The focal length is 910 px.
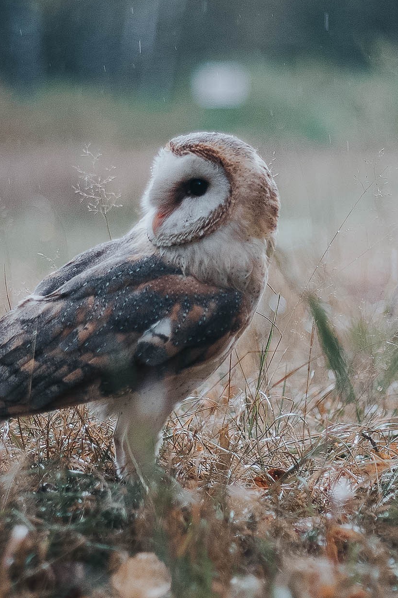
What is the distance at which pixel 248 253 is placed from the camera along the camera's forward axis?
2738 millimetres

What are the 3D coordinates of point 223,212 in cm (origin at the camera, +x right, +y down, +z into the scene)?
(7, -26, 268)

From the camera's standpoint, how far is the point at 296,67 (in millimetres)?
15964

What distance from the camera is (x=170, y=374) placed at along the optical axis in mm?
2620

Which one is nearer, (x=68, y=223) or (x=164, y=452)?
(x=164, y=452)

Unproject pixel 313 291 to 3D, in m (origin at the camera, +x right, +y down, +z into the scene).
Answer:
(0.42, -0.03, 3.34)

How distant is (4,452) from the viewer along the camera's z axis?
289cm

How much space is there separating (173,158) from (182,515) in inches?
40.3

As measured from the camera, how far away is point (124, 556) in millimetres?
2334

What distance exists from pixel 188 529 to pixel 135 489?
1.17 feet

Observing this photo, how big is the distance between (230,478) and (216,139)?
40.4 inches

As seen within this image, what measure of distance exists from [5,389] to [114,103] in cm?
1264

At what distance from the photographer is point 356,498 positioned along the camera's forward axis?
278 centimetres

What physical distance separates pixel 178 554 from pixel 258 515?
0.36 meters

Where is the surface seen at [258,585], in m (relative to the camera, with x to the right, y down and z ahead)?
(0.13, 0.65, 2.12)

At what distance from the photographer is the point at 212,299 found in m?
2.65

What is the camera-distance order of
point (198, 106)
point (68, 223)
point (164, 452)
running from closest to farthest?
point (164, 452)
point (68, 223)
point (198, 106)

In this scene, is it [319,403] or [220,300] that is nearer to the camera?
[220,300]

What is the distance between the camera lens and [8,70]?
60.1 feet

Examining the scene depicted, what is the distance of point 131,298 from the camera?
262 centimetres

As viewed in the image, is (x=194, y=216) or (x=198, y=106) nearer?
(x=194, y=216)

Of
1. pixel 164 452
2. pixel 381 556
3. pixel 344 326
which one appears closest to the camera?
pixel 381 556

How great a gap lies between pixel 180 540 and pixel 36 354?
2.22 ft
